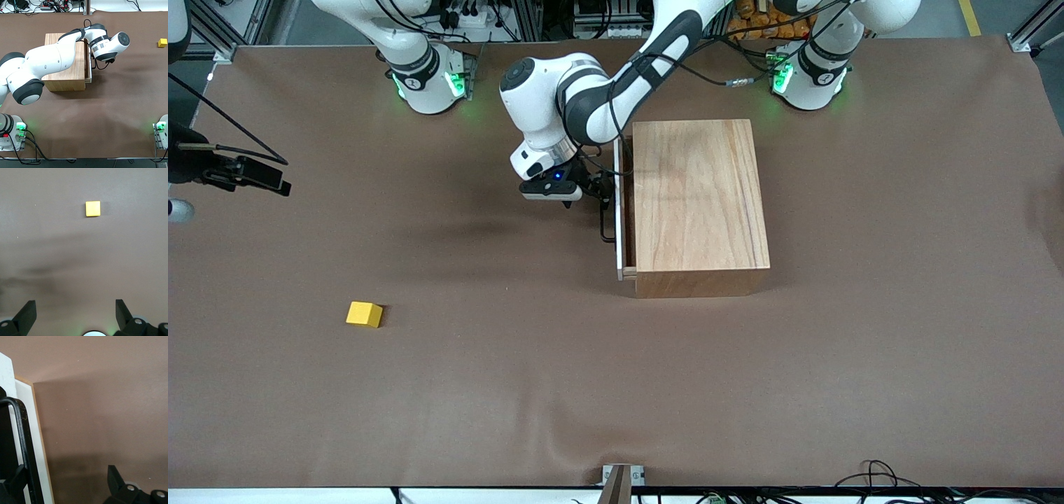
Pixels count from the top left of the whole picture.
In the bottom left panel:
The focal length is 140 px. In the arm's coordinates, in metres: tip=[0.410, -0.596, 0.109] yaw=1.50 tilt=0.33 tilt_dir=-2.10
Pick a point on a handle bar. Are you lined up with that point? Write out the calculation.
Handle bar: at (24, 437)
Spot straight below the gripper: (88, 454)
Offset right in the picture: about -0.036 m
Offset up in the picture: about 0.045 m
Picture right, in the arm's axes = (cos(yaw), sin(yaw)) = (cos(1.50), sin(1.50)) = (0.071, 0.997)
Picture up, in the arm's axes = (-sin(yaw), cos(yaw)) = (-0.997, 0.071)
Move = offset right * picture right + offset up * picture up = -0.036 * (0.071, 0.997) + 0.045 * (-0.997, 0.071) = (-0.047, -0.033) m
Target = tip + move = (0.410, -0.596) + (-0.047, -0.033) = (0.363, -0.629) m
Length of the move = sqrt((-0.047)^2 + (-0.033)^2) = 0.057 m
Lined up (within 0.02 m)? 0.057 >= 0.02, so no
